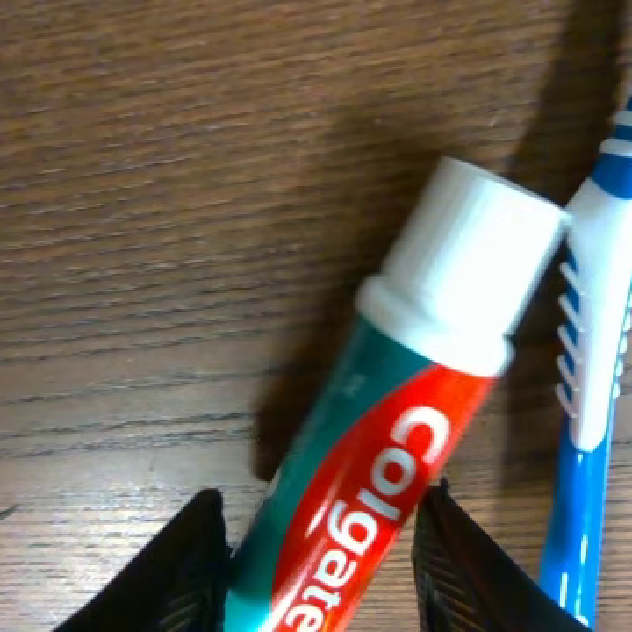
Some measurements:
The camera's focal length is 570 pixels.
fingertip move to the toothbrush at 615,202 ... 4 centimeters to the right / 5 centimeters up / 0 centimeters forward
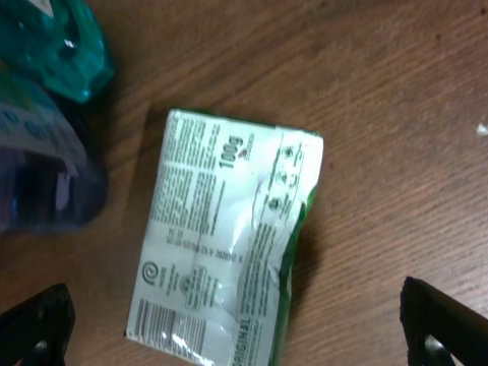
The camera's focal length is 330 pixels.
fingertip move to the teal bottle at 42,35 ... 6 centimeters to the left / 7 centimeters up / 5 centimeters forward
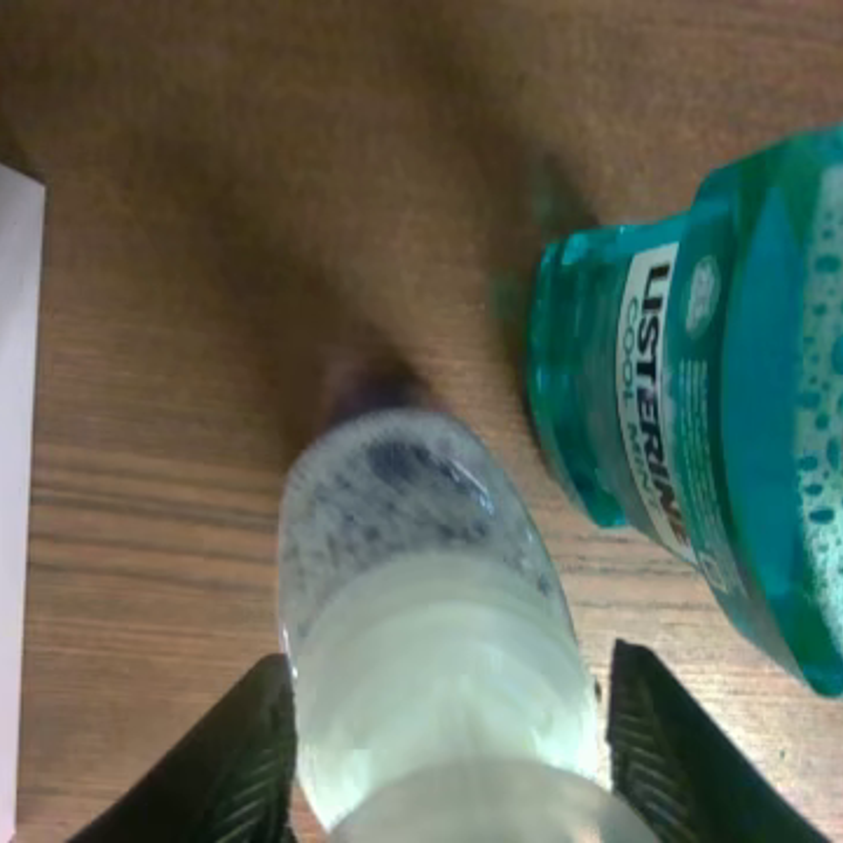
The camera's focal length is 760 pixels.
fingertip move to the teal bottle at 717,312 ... 4 centimeters to the right / 4 centimeters up / 3 centimeters forward
